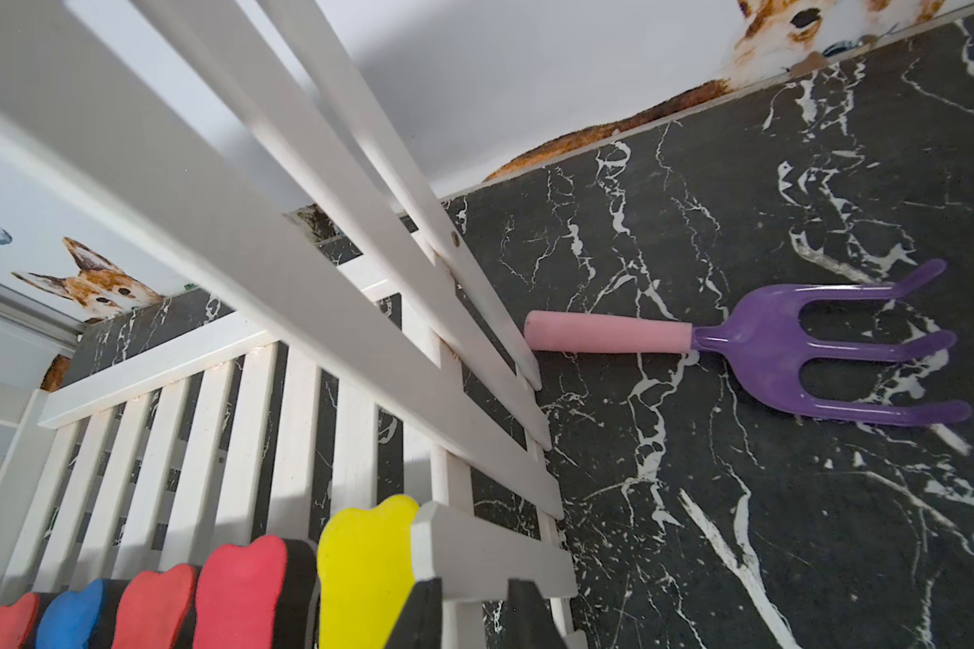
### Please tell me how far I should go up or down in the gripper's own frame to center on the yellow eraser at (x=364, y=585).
down 2.4 centimetres

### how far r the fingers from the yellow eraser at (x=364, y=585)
approx. 4.6 centimetres

